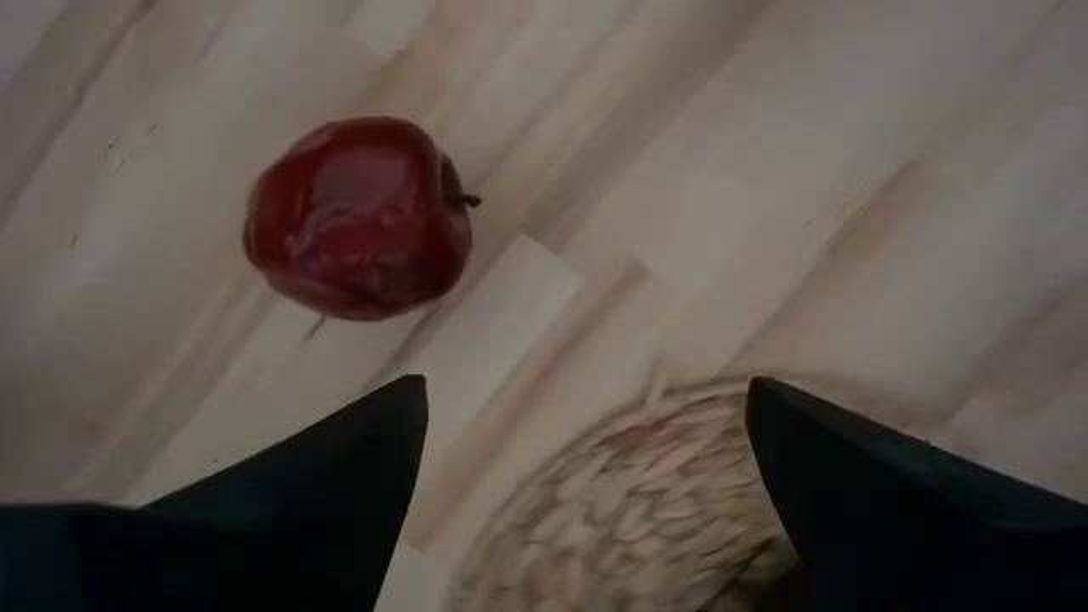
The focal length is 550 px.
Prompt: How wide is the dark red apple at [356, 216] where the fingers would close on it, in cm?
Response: 8.0 cm

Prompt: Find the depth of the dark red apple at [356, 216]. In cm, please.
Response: 19.3 cm

